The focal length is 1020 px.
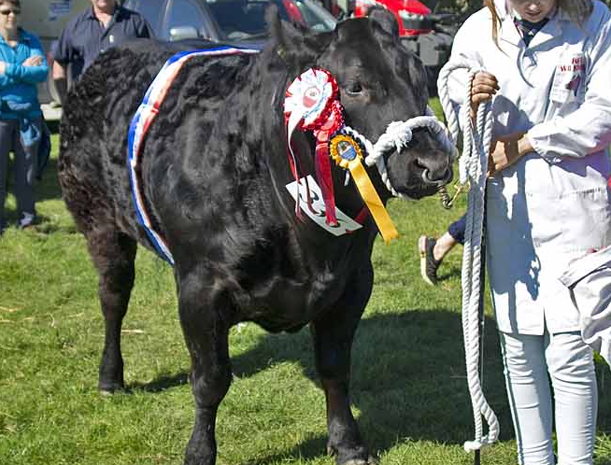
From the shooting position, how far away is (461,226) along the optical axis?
6.60 metres

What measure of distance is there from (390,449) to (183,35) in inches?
324

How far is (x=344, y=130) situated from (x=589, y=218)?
3.17ft

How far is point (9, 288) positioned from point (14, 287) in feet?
0.15

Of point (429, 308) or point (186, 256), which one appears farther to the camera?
point (429, 308)

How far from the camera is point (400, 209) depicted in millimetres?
9822

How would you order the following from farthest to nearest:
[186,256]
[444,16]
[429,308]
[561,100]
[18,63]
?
[444,16] > [18,63] > [429,308] > [186,256] > [561,100]

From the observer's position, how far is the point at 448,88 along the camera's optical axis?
3.77 metres

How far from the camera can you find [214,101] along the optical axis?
4578mm

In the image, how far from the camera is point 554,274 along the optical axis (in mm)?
3738

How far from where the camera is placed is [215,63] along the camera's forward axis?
4.90m

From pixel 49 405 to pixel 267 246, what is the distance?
6.61 feet

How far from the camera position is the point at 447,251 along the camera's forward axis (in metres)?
7.20

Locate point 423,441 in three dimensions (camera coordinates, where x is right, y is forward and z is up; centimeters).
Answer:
(57, 484, -100)

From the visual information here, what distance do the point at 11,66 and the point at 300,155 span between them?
5.80 m

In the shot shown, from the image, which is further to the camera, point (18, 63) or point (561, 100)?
point (18, 63)

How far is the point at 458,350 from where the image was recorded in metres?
6.08

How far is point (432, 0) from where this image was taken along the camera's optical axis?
33.8 metres

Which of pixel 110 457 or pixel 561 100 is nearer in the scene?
pixel 561 100

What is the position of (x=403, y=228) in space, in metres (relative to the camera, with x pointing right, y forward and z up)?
(0.87, 9.14, 0.04)

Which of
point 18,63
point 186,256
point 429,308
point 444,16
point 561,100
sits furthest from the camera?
point 444,16

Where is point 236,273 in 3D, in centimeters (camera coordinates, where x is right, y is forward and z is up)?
(-28, 426, -17)

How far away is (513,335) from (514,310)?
4.1 inches
